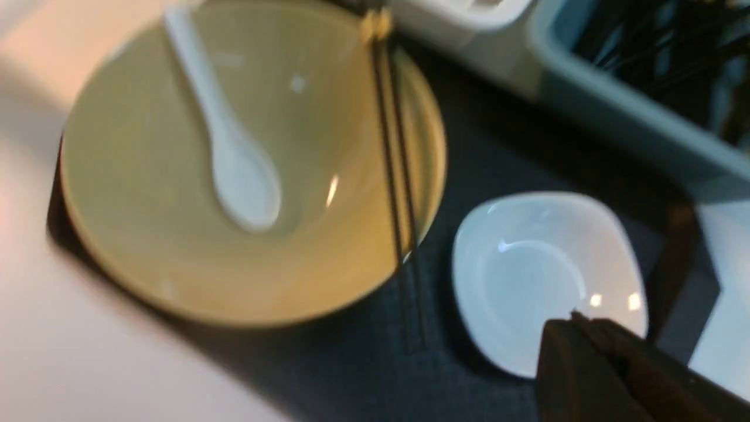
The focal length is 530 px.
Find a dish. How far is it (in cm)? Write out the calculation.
Pixel: (527, 275)
Edges: (459, 308), (629, 245)
Span in pixels = sqrt((629 - 459)**2 + (308 - 245)**2) = 181 px
True span ~ 12.9 cm
Depth = focal length * true span / span in pixels = 530 * 12.9 / 181 = 37.8 cm
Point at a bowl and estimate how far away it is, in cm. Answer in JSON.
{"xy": [146, 234], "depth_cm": 34.4}
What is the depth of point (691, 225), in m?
0.40
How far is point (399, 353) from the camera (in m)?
0.37
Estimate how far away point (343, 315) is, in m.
0.37
